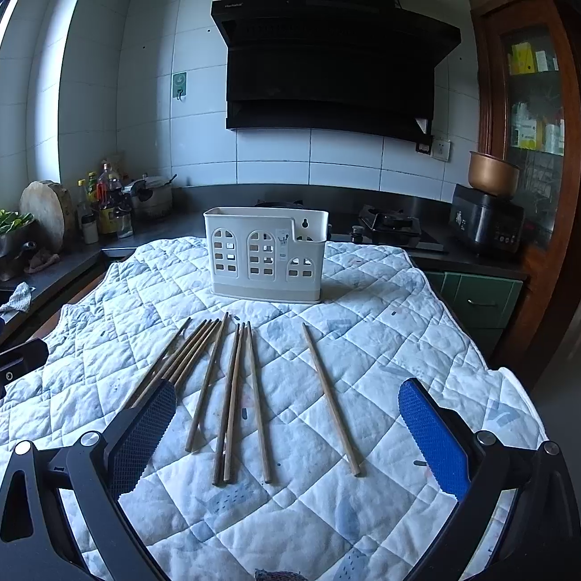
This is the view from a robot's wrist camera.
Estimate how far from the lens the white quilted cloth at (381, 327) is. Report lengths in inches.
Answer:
15.8 in
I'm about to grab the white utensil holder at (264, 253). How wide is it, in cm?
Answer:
18.8 cm
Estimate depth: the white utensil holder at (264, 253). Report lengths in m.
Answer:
0.422 m
